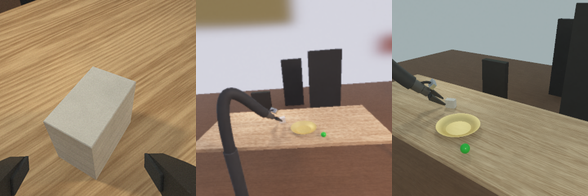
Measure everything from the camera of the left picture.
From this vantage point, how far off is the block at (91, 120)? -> about 113 mm
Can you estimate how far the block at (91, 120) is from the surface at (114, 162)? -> about 50 mm
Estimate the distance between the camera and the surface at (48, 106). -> about 183 mm
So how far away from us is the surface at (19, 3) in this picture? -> about 2456 mm
